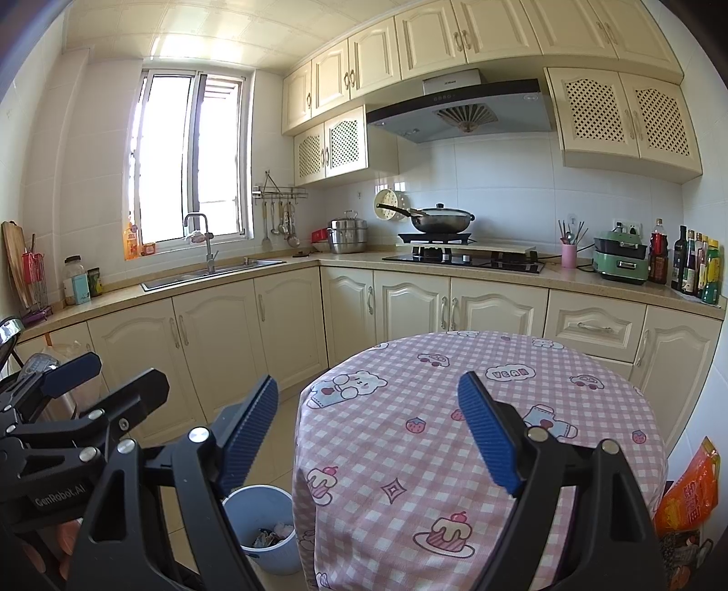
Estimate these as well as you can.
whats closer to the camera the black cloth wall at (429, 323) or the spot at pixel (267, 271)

black cloth wall not visible

Pick the nearer of the spot at pixel (213, 461) and the spot at pixel (251, 252).

spot at pixel (213, 461)

